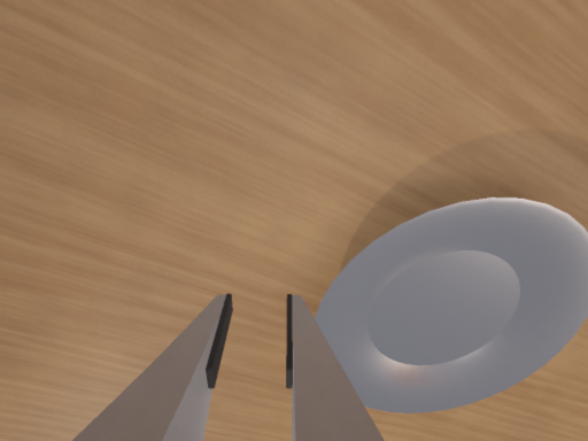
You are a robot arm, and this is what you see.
[request] For this image, determine the depth of the surface at [245, 287].
(a) 0.185 meters
(b) 0.401 meters
[reply] a
[request] Need depth of the surface at [170, 294] from the camera.
(a) 0.393 meters
(b) 0.842 meters
(c) 0.183 meters
[reply] c
[request] For this image, determine the depth of the plate @ [457, 303].
(a) 0.283 meters
(b) 0.200 meters
(c) 0.399 meters
[reply] b
[request] Which of the surface at [176, 145] or the surface at [539, 431] is the shorter distance from the camera?
(a) the surface at [176, 145]
(b) the surface at [539, 431]
[reply] a
